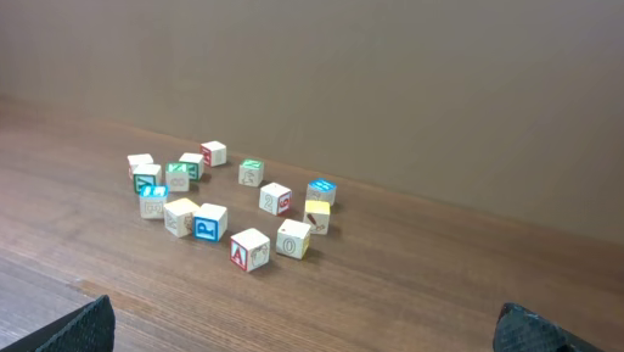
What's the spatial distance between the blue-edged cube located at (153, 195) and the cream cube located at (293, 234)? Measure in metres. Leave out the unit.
0.177
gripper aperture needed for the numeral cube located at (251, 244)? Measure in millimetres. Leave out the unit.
38
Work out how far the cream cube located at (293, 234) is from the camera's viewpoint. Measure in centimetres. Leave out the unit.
42.3
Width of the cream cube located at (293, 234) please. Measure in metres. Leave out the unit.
0.033
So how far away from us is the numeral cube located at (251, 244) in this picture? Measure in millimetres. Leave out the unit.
398
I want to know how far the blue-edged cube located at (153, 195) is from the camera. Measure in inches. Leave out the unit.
18.3
